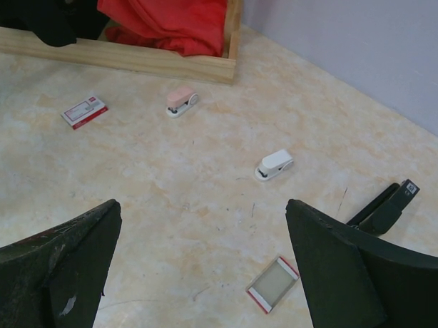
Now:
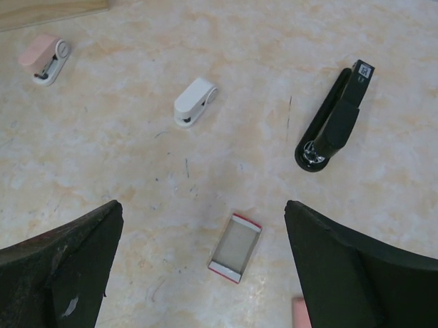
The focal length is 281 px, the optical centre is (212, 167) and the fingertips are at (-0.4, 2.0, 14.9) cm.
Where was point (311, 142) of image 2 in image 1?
[355, 226]
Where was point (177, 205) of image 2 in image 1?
[236, 234]
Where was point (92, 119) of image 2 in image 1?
[195, 150]
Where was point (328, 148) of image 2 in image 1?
[371, 231]
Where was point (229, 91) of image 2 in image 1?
[300, 167]
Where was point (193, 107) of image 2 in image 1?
[274, 168]
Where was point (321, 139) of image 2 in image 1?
[366, 223]
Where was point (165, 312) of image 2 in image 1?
[200, 313]
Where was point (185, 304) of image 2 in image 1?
[218, 314]
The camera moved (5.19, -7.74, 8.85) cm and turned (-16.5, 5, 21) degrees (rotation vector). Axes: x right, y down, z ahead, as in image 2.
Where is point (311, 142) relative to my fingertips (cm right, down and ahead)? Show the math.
Match in image 1: (355, 226)
Lens distortion: small
Corrected for the turn = (355, 226) rotated by (16.5, -5, -21) degrees = (323, 96)
Disparity in y = 96 - 142 = -46 px
Pixels from centre = 96 - 167 = -71 px
Depth = (focal length * move down - pixels from centre * move ahead) / disparity = (281 * (-7.74) - (-71) * 8.85) / (-46) = (-2174.94 - (-628.35)) / (-46) = -1546.59 / (-46) = 33.6 cm
Right of the camera ≈ 11.9 cm
Down from the camera ≈ -3.1 cm
Offset = (right, down, depth) - fingertips = (11.9, -3.1, 33.6) - (-0.4, 2.0, 14.9) = (12.3, -5.1, 18.7) cm
Is that point where the fingertips would close? no
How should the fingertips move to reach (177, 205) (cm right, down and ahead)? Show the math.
Match in image 1: (236, 234)
Lens distortion: small
Corrected for the turn = (236, 234) rotated by (16.5, -5, -21) degrees = (219, 145)
Disparity in y = 145 - 205 = -60 px
Pixels from centre = 145 - 167 = -22 px
Depth = (focal length * move down - pixels from centre * move ahead) / disparity = (281 * (-7.74) - (-22) * 8.85) / (-60) = (-2174.94 - (-194.7)) / (-60) = -1980.24 / (-60) = 33.0 cm
Right of the camera = (x - centre x) * depth / focal length = (177 - 212) * 33.0 / 281 = -4.1 cm
Down from the camera = (y - centre y) * depth / focal length = (205 - 167) * 33.0 / 281 = 4.5 cm
Offset = (right, down, depth) - fingertips = (-4.1, 4.5, 33.0) - (-0.4, 2.0, 14.9) = (-3.7, 2.5, 18.1) cm
Is that point where the fingertips would close? no
